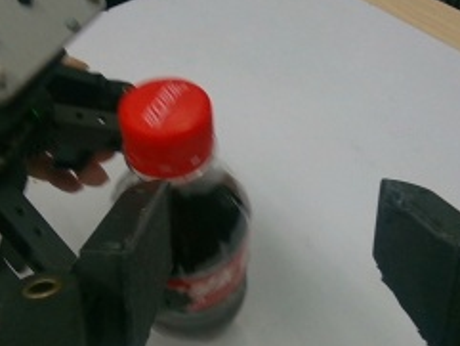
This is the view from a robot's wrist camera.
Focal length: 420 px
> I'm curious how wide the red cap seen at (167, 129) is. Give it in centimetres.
approximately 2.9cm
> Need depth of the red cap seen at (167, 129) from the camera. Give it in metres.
approximately 0.126m
